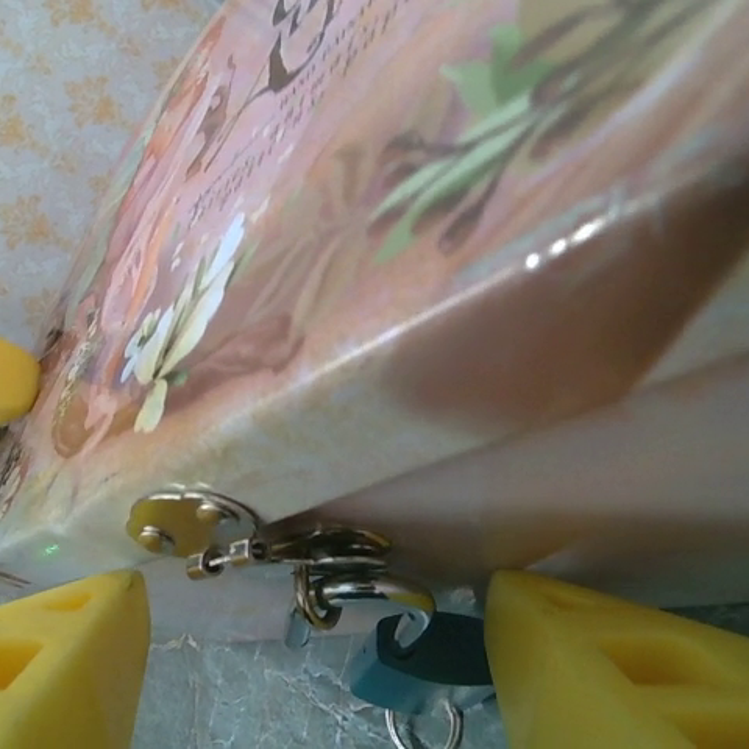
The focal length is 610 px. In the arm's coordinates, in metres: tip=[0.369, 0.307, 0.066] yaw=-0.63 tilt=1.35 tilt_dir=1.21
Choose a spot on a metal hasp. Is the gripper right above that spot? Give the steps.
Metal hasp: pixel (177, 523)
Where the gripper would land: (317, 598)
Error right in the picture ≈ 0.008 m (measured parallel to the ground, though from here the point appears left of the landing spot)
Error up in the picture ≈ -0.001 m
Picture right, in the arm's axes = (cos(yaw), sin(yaw)) = (cos(-0.63), sin(-0.63)) = (0.808, -0.589)
Picture up, in the arm's axes = (-sin(yaw), cos(yaw)) = (0.589, 0.808)
Move = error right × picture right + error up × picture up = 0.008 × (0.808, -0.589) + (-0.001) × (0.589, 0.808) = (0.006, -0.006) m
New position = tip + move = (0.369, 0.307) + (0.006, -0.006) = (0.375, 0.301) m
Length of the move = √(0.006² + (-0.006)²) = 0.008 m
Lined up (within 0.02 m)? 0.008 < 0.02, so yes
